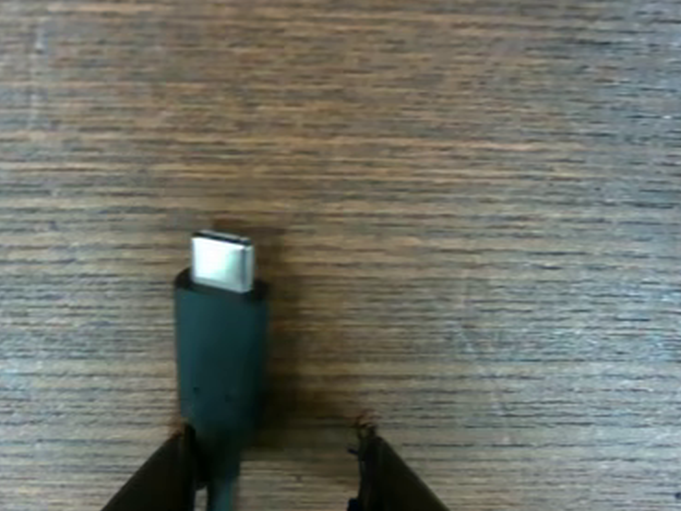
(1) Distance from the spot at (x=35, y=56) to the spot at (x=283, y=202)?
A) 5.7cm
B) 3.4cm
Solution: B
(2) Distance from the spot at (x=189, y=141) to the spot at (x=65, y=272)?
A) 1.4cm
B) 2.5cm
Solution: B
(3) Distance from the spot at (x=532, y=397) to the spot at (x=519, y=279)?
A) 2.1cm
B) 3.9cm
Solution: A
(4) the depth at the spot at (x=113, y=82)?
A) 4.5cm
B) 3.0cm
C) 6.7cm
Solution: C
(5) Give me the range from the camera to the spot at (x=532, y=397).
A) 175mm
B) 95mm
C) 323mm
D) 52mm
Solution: B
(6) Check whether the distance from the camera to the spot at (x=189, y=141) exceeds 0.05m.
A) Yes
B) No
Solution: A
